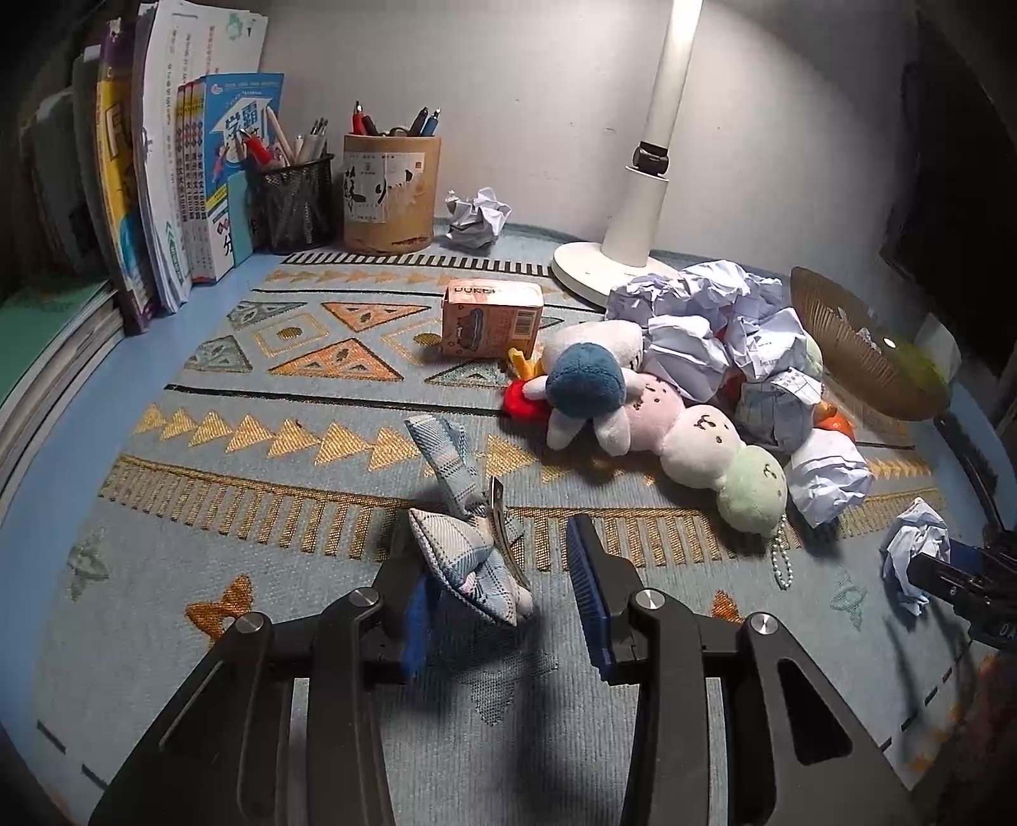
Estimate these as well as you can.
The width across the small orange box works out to 56 mm.
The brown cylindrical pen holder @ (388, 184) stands 113 mm high.
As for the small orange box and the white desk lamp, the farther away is the white desk lamp.
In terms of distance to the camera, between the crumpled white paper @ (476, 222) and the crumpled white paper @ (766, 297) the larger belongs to the crumpled white paper @ (476, 222).
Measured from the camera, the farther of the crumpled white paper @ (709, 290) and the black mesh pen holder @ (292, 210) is the black mesh pen holder.
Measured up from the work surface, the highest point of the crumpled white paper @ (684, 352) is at 58 mm.
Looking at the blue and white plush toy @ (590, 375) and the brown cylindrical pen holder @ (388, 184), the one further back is the brown cylindrical pen holder.
